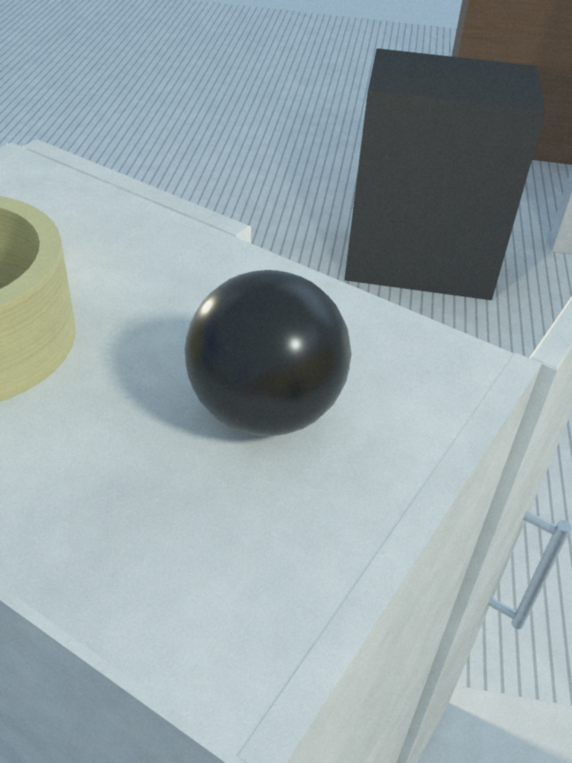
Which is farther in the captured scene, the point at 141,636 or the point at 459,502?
the point at 459,502

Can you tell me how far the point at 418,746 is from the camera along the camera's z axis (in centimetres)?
74.5

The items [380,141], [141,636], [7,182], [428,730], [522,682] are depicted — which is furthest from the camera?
[380,141]

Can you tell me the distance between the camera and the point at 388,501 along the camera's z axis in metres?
0.312

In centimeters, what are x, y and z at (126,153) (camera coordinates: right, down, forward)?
(-63.4, -90.3, 316.8)

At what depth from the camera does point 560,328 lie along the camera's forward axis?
39.7 cm

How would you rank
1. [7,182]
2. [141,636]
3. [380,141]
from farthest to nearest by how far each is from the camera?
[380,141] > [7,182] > [141,636]

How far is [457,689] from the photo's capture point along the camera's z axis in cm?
93.6

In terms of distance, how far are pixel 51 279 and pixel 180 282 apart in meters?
0.087

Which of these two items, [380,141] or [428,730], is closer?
[428,730]

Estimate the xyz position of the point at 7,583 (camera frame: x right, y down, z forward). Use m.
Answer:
(-0.097, 0.070, 0.277)

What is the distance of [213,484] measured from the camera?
0.314 m

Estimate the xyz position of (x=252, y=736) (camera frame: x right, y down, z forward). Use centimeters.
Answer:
(-1.0, 10.8, 24.3)

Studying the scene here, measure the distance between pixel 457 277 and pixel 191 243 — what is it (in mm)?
2204

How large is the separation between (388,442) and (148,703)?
142mm

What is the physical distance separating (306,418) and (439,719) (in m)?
0.717

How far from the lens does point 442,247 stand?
8.118 ft

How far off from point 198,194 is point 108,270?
8.692ft

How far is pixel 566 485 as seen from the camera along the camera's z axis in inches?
79.91

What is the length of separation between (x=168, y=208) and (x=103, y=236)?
1.81 inches

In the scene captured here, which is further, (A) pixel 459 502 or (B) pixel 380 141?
(B) pixel 380 141

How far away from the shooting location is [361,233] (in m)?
2.488

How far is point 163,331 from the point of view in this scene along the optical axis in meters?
0.379
